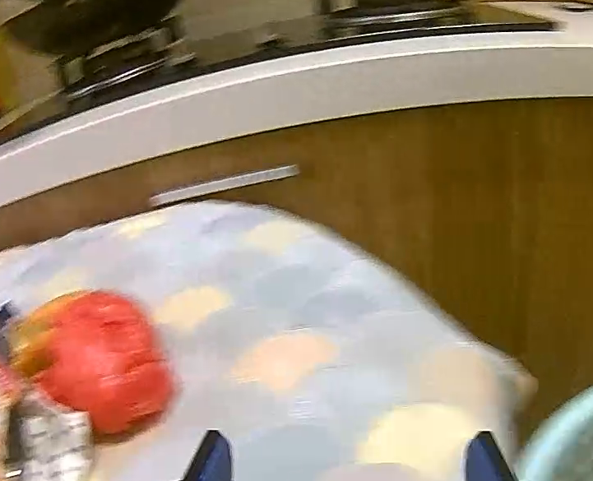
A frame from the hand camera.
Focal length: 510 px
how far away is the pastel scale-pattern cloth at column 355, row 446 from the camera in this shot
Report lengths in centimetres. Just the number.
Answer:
21.6
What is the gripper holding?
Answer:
Nothing
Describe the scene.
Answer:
This is a slightly blurry view of a kitchen, with a table covered by a pastel scale-patterned cloth in front of wooden cabinets. A crumpled red item and some other things sit on the left of the table, and part of a pale green rounded object shows at the lower right. Behind the table, a white counter holds a dark stove with a pan on it.
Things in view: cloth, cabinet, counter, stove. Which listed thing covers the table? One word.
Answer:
Cloth
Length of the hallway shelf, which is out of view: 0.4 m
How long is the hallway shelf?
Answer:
The hallway shelf is 0.4 m long.
